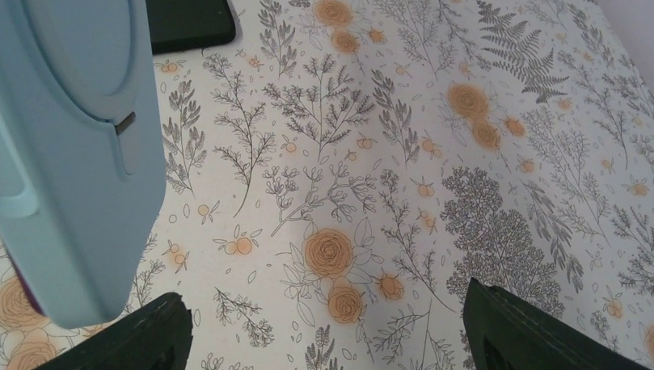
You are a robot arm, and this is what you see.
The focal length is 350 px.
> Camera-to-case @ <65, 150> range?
approx. 2.7 inches
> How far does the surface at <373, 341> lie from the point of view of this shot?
approx. 10.1 inches
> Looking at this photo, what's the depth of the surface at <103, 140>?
approx. 3.3 inches
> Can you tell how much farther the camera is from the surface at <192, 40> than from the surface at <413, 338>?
approx. 2.2 inches
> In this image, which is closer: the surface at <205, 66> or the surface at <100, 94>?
the surface at <100, 94>
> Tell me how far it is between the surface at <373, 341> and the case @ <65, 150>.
approx. 9.5 inches
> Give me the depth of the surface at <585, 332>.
approx. 11.3 inches
